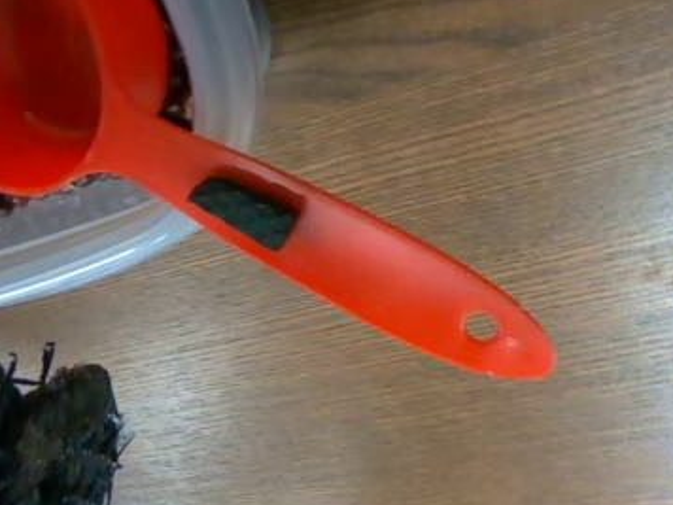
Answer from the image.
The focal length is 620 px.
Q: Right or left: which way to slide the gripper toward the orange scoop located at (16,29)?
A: left
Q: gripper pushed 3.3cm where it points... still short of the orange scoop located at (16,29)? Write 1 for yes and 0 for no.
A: 1
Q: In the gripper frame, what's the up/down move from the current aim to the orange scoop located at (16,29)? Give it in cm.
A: 4.5cm up
